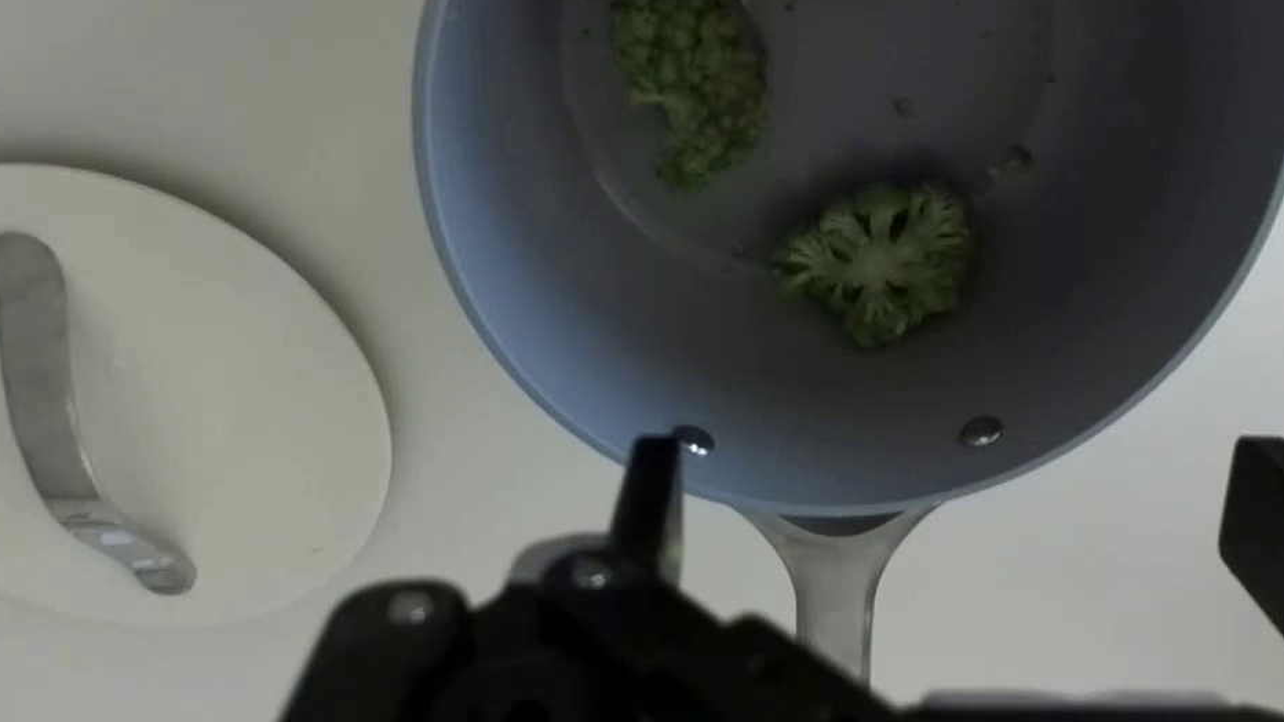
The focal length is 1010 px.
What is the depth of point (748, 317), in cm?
34.5
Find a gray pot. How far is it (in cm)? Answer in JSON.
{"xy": [836, 400], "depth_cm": 32.1}
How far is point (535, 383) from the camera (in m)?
0.253
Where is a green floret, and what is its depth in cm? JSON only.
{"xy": [881, 265], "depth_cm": 32.9}
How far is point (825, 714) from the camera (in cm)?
8.6
